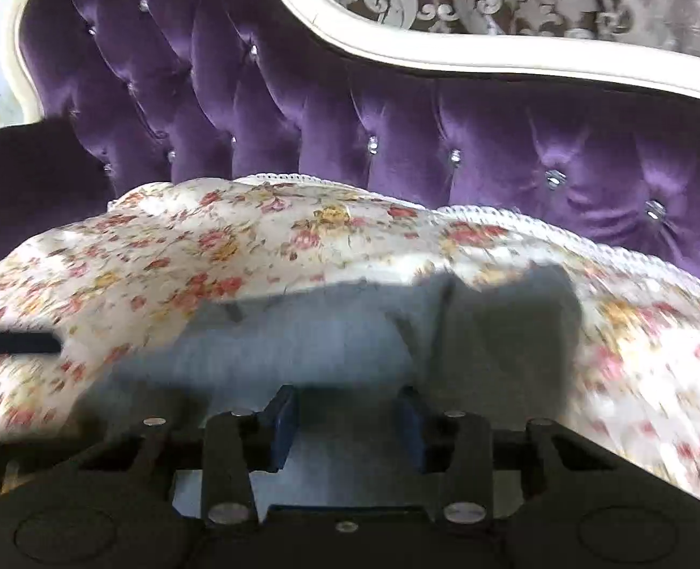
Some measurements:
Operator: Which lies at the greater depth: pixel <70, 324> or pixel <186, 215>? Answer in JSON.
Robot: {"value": "pixel <186, 215>"}
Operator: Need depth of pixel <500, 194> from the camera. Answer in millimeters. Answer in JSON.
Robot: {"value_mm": 330}
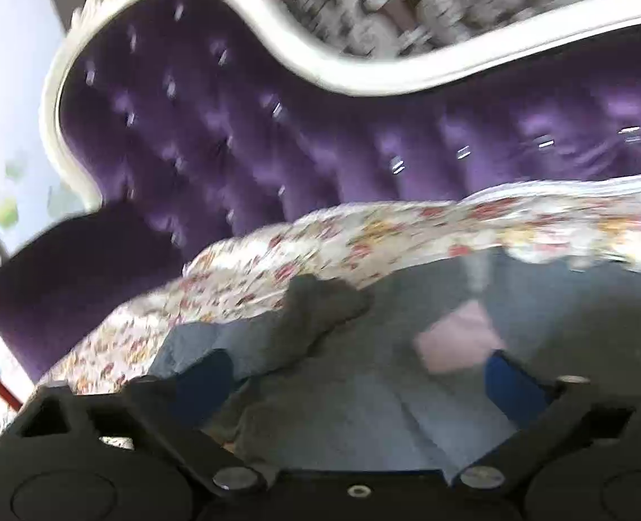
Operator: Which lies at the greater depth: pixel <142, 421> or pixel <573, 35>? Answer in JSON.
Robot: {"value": "pixel <573, 35>"}
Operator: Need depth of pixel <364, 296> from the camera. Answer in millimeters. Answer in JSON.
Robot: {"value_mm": 342}
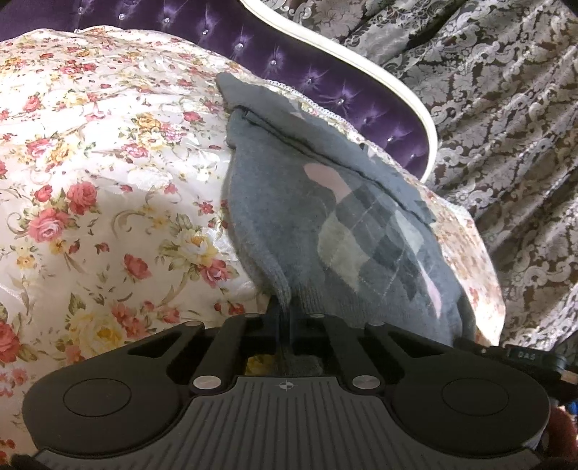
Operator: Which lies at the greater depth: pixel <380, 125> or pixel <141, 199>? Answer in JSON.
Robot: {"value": "pixel <380, 125>"}
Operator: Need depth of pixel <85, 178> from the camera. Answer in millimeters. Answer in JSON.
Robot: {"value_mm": 134}
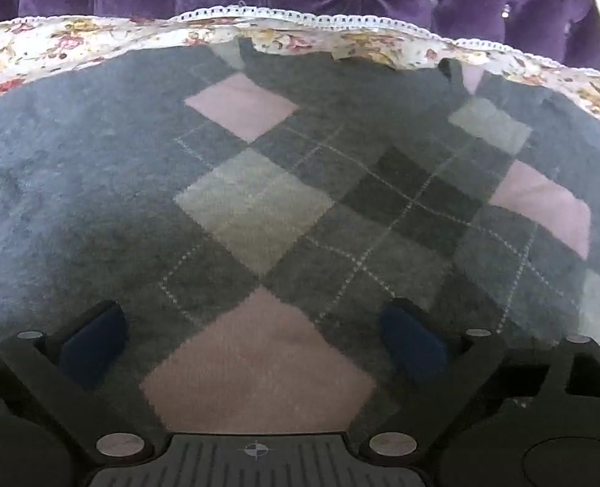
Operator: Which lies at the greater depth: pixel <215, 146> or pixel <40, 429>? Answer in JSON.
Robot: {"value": "pixel <215, 146>"}
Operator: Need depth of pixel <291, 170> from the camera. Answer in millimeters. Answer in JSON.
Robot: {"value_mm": 207}
